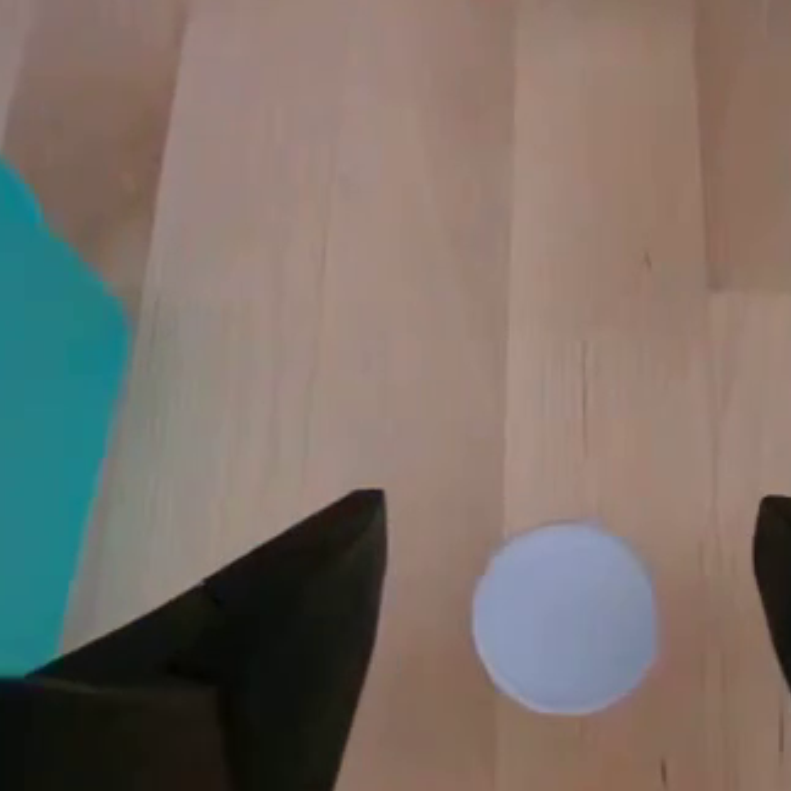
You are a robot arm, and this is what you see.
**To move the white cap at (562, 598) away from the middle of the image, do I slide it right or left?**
right

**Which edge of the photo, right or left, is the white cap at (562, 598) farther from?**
left

